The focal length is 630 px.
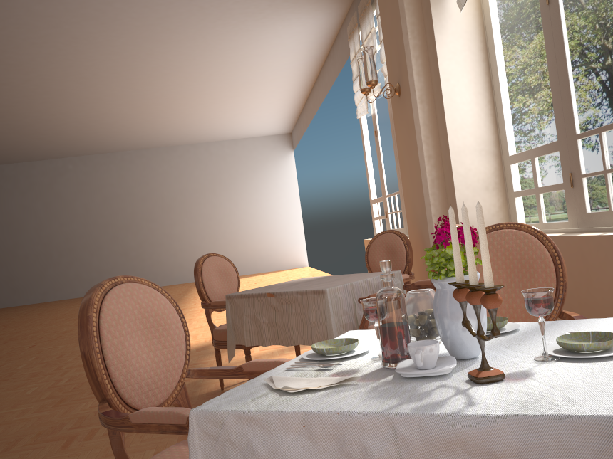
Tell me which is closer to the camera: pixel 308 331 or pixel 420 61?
pixel 308 331

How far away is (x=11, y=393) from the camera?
16.9ft

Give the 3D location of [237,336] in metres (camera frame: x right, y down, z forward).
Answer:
(-0.42, 0.64, 3.79)

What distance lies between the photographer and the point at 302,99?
14.3 meters

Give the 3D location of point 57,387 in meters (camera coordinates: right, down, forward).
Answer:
(-2.02, 1.28, 5.17)

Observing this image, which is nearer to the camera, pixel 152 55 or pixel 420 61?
pixel 420 61

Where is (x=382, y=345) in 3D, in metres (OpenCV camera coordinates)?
(0.16, 0.24, 1.33)

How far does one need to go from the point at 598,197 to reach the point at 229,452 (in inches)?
104

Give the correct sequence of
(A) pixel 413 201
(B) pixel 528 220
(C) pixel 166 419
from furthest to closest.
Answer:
(A) pixel 413 201, (B) pixel 528 220, (C) pixel 166 419

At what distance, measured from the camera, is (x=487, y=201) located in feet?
13.8

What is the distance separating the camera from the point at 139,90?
11676mm

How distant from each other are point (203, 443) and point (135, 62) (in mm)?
9651

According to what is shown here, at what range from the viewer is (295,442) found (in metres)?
1.10

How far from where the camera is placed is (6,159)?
56.4 ft

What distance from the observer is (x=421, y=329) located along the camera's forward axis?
54.9 inches

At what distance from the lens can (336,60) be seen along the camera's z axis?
33.5ft

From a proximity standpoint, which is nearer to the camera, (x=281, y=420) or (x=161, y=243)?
(x=281, y=420)

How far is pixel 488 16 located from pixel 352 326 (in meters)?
2.26

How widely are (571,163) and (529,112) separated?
54cm

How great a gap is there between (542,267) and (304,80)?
428 inches

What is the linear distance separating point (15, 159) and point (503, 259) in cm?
1760

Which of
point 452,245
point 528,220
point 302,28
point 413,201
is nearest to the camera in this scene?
point 452,245

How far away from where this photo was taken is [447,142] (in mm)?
4216
